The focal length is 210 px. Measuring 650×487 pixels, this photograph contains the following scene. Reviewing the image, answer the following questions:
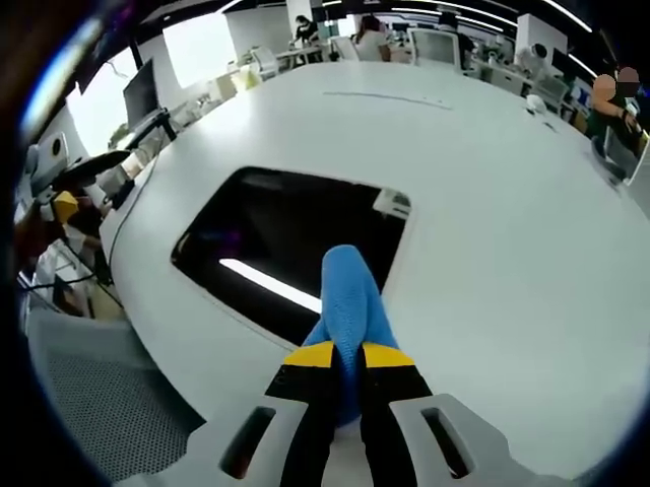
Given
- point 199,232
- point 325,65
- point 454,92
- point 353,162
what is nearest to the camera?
point 199,232

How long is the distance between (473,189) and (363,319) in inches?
7.51

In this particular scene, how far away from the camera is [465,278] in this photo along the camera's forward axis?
0.15 meters

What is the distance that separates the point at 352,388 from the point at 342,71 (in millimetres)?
881

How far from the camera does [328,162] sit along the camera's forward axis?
24.3 centimetres

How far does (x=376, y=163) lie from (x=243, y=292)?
0.637 feet

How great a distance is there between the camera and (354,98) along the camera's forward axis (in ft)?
1.23

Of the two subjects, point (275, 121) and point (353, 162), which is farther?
point (275, 121)

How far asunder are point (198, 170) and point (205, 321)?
27.4cm

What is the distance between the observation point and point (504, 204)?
0.18 meters

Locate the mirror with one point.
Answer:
(295, 237)

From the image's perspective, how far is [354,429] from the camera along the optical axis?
0.323 ft

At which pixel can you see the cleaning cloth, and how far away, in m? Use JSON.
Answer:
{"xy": [350, 303], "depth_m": 0.115}

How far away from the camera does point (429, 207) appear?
187 millimetres

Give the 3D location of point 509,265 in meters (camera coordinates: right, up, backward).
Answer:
(0.152, -0.015, -0.144)

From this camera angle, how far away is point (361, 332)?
107 mm

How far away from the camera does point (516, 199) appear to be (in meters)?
0.18

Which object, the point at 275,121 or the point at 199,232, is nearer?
the point at 199,232

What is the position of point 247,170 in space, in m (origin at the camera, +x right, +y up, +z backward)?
(-0.118, 0.103, -0.254)
